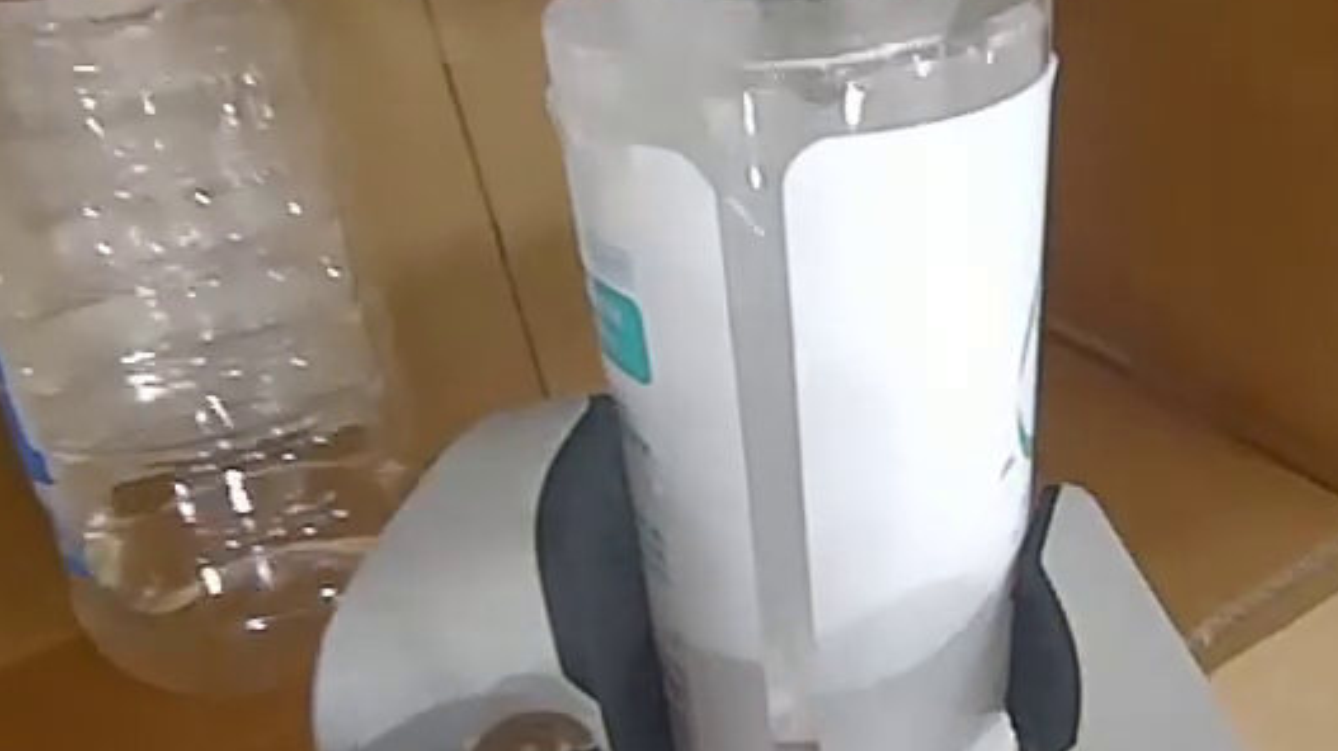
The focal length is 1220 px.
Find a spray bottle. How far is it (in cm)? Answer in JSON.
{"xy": [790, 189], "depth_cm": 8.7}
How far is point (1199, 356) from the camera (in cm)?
24.7
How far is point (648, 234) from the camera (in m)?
0.09
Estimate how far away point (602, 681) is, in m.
0.11
